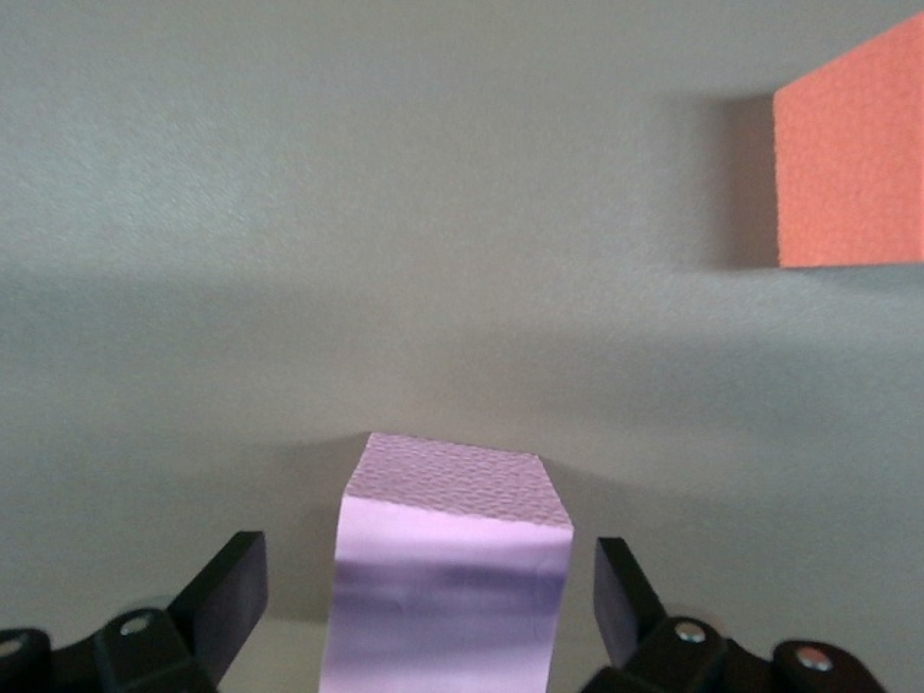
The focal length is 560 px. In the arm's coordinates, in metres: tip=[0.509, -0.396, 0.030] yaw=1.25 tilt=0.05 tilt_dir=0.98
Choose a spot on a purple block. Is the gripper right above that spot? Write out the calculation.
Purple block: at (454, 533)
Where the gripper would land: (431, 564)
Error right in the picture ≈ 0.006 m
Error up in the picture ≈ 0.022 m
Picture right, in the arm's axes = (cos(yaw), sin(yaw)) = (cos(1.25), sin(1.25)) = (0.315, 0.949)
Picture up, in the arm's axes = (-sin(yaw), cos(yaw)) = (-0.949, 0.315)
Move = error right × picture right + error up × picture up = 0.006 × (0.315, 0.949) + 0.022 × (-0.949, 0.315) = (-0.019, 0.013) m
Goal = tip + move = (0.509, -0.396) + (-0.019, 0.013) = (0.490, -0.383) m
Length of the move = √((-0.019)² + 0.013²) = 0.023 m
Lined up (within 0.02 m)? 0.023 ≥ 0.02, so no
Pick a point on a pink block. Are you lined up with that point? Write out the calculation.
Pink block: at (848, 119)
Where the gripper would land: (431, 564)
Error right in the picture ≈ 0.119 m
Error up in the picture ≈ 0.125 m
Picture right, in the arm's axes = (cos(yaw), sin(yaw)) = (cos(1.25), sin(1.25)) = (0.315, 0.949)
Picture up, in the arm's axes = (-sin(yaw), cos(yaw)) = (-0.949, 0.315)
Move = error right × picture right + error up × picture up = 0.119 × (0.315, 0.949) + 0.125 × (-0.949, 0.315) = (-0.081, 0.152) m
Goal = tip + move = (0.509, -0.396) + (-0.081, 0.152) = (0.428, -0.244) m
Length of the move = √((-0.081)² + 0.152²) = 0.172 m
Lined up (within 0.02 m)? 0.172 ≥ 0.02, so no
